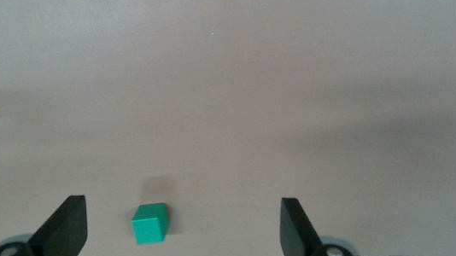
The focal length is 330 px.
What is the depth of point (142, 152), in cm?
59.8
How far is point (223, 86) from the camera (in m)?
0.562
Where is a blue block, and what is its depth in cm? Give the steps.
Pixel: (150, 220)
Edge pixels: (148, 204), (153, 243)
Apparent span = √((153 - 148)² + (243 - 204)²) = 39 px
Actual span ≈ 6.8 cm
Distance = focal length · actual span / apparent span = 330 · 6.8 / 39 = 57.5 cm
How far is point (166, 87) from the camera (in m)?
0.570
